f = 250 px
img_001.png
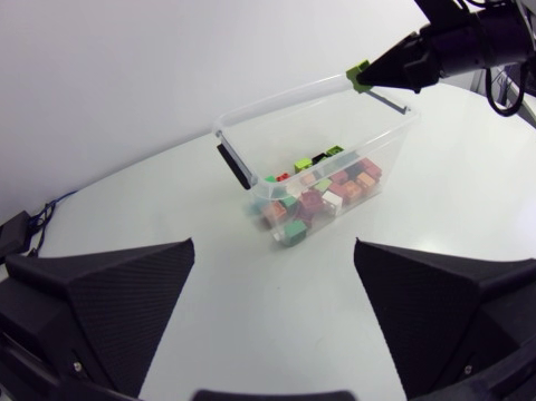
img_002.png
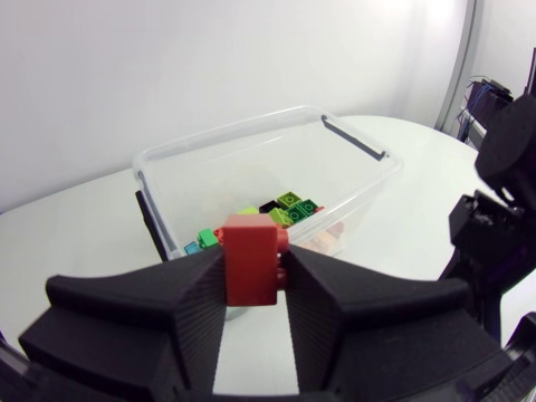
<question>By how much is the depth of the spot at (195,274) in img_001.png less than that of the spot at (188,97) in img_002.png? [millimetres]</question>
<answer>98 mm</answer>
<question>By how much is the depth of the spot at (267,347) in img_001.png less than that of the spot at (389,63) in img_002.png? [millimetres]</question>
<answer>436 mm</answer>
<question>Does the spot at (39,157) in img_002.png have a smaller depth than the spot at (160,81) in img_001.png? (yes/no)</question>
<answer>Yes</answer>
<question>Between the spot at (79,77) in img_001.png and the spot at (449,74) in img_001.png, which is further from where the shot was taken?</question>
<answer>The spot at (79,77) in img_001.png</answer>
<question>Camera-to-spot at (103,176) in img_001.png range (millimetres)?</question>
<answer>About 608 mm</answer>
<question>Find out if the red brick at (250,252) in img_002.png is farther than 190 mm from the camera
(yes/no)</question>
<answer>No</answer>
